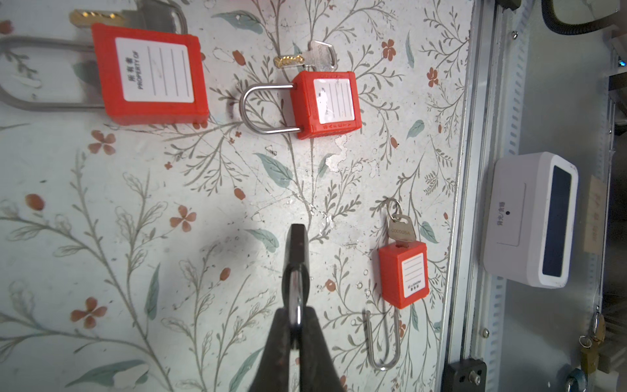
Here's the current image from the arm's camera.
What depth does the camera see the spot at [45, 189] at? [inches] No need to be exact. 4 inches
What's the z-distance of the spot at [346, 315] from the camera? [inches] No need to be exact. 7 inches
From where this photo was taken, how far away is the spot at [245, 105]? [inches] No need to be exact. 6 inches
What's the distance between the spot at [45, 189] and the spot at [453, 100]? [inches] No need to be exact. 13 inches
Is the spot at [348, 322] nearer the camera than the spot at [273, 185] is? no
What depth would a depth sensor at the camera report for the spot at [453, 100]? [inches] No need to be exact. 9 inches
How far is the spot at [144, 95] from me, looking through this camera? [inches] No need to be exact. 4 inches
